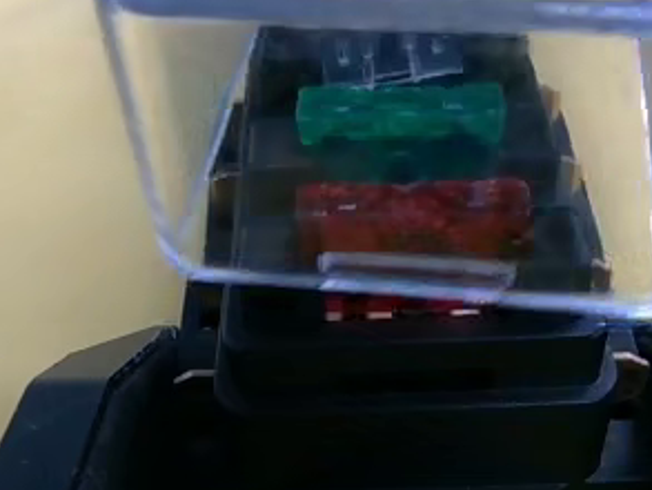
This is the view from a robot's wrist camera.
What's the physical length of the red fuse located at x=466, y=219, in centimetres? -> 2.1
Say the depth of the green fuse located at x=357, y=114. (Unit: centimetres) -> 8.4
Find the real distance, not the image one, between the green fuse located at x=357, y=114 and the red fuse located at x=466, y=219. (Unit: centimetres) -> 1.5
